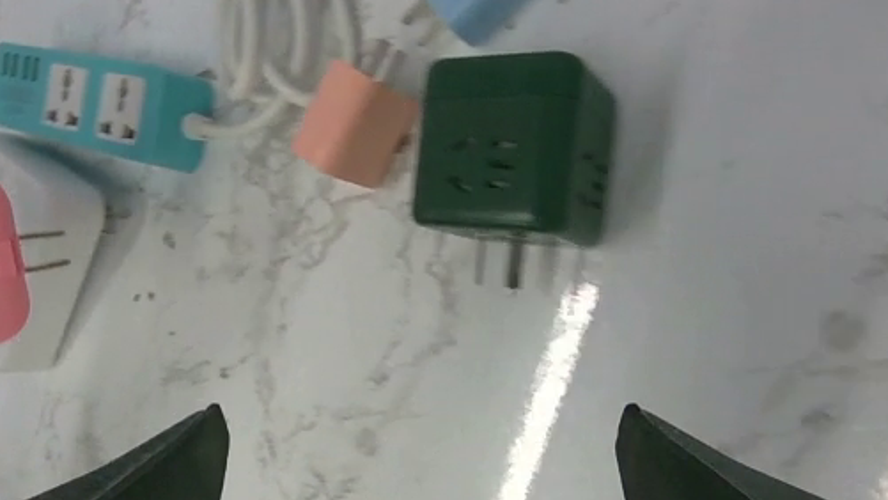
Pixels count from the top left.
- Ignore everything else; how wide is the dark green cube plug adapter at x=516, y=139? Use inches. Leave out the unit.
= 2.7
- Please tell me the depth of the dark green cube plug adapter at x=516, y=139 as seen from the camera. Use inches. Leave out the unit.
= 8.6
